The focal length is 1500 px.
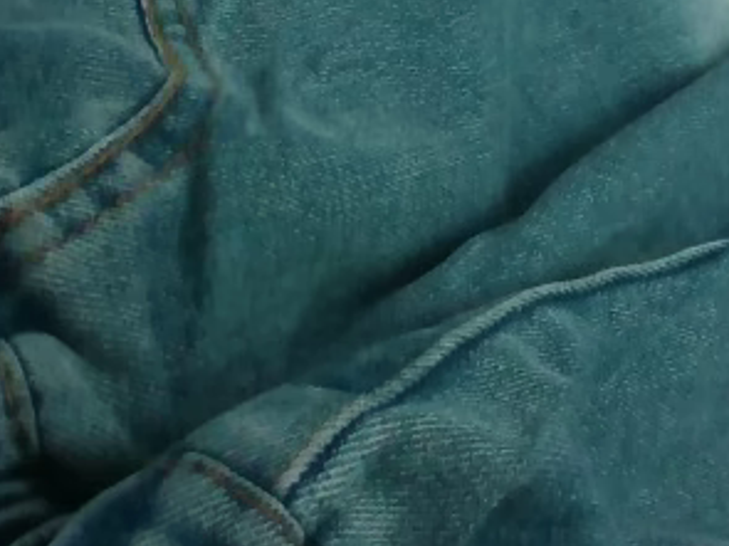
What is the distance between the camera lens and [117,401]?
21.0cm

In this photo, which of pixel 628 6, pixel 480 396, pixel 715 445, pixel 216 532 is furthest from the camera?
pixel 628 6

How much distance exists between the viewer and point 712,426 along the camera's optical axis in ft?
0.900

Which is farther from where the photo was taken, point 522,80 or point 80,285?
point 522,80

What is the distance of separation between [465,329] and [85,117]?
0.226ft

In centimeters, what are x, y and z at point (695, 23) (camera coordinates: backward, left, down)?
(-33.8, -7.3, -5.5)

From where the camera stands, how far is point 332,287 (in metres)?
0.245

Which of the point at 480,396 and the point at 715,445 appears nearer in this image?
the point at 480,396

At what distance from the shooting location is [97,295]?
0.701 feet

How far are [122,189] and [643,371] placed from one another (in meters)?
0.097

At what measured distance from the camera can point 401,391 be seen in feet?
0.743

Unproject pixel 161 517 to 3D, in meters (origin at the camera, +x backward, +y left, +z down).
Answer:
(-0.198, 0.027, 0.032)

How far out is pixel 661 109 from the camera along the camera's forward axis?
0.303 m

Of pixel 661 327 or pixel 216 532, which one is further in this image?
pixel 661 327

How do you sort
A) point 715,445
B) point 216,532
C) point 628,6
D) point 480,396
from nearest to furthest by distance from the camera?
point 216,532
point 480,396
point 715,445
point 628,6

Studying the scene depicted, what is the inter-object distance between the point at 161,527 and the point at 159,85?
76mm

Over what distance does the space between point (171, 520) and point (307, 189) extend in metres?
0.070

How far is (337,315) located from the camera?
9.60 inches

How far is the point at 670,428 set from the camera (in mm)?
267

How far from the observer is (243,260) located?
0.766 feet

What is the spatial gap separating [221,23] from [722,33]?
5.41 inches

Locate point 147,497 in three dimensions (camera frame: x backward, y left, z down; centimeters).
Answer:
(-20.0, 2.9, 3.0)

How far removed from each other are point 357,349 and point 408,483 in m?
0.030
